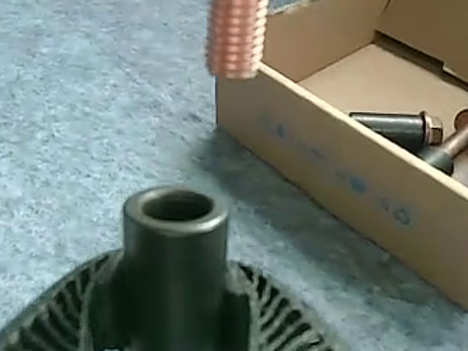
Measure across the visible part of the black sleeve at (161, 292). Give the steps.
Physical span ~ 1.9 cm
Opposite edges: (119, 290), (224, 297)
Apparent span = sqrt((224 - 119)**2 + (297 - 290)**2) = 105 px
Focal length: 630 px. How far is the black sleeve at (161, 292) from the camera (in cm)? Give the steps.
Distance from the camera = focal length * physical span / apparent span = 630 * 1.9 / 105 = 11.4 cm
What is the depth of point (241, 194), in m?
0.289
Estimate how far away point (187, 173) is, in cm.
30.0
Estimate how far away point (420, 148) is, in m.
0.299
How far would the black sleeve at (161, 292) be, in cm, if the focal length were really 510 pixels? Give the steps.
Distance from the camera = focal length * physical span / apparent span = 510 * 1.9 / 105 = 9.2 cm
